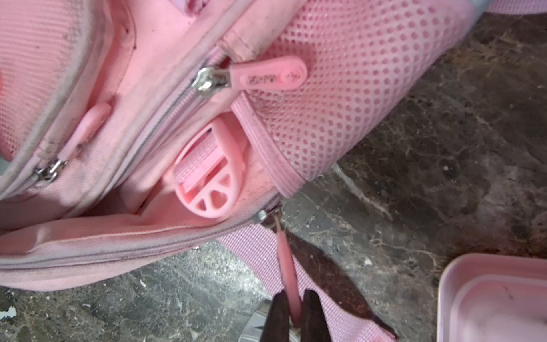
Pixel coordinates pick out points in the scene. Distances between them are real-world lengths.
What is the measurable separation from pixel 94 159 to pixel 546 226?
20.5 cm

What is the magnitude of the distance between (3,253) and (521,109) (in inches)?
9.64

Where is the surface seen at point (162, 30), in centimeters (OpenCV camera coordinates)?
(-4.0, -4.8, 9.8)

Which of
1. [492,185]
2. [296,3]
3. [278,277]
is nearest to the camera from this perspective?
[296,3]

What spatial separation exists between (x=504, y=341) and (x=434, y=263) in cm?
3.8

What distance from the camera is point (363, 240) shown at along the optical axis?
14.9 cm

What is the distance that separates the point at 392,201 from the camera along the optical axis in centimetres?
14.1

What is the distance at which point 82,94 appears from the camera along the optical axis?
0.11m

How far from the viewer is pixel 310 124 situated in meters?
0.09

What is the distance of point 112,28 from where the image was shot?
0.344 feet

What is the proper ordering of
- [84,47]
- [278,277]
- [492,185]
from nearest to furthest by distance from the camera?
[84,47] → [492,185] → [278,277]

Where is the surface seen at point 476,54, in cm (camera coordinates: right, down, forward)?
(9.9, -5.3, 12.2)

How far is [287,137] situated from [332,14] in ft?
0.13

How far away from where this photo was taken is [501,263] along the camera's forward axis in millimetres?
116

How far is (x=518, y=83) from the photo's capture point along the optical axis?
0.12m

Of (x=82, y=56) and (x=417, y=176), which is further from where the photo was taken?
(x=417, y=176)

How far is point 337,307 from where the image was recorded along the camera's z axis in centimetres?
15.6

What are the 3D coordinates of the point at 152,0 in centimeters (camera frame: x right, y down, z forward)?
(-4.4, -5.8, 9.8)

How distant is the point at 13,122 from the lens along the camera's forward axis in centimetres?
12.3

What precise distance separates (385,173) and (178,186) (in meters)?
0.10

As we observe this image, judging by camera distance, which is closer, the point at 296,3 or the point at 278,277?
the point at 296,3

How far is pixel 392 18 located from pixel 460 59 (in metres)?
0.08
